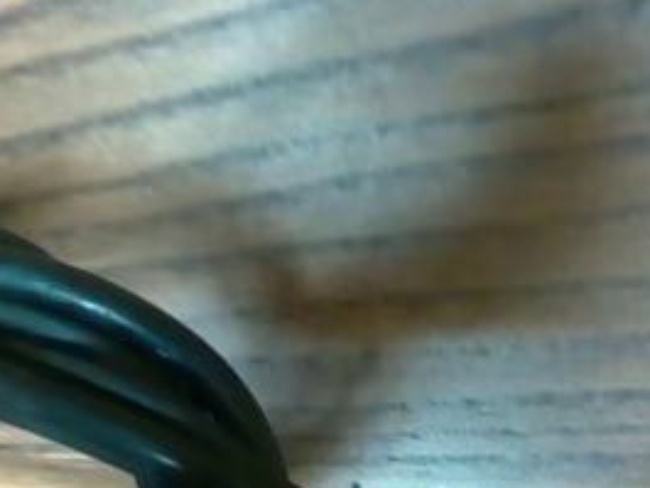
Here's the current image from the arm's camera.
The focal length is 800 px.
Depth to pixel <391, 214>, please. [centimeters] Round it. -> Approx. 12 cm.
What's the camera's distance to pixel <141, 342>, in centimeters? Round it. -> Approx. 9 cm.
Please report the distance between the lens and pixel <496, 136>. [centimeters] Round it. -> Approx. 11 cm.
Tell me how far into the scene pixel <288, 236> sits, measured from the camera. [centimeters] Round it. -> Approx. 12 cm.
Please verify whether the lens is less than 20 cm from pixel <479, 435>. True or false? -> True.
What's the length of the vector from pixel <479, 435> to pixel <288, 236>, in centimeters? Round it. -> Approx. 4 cm.
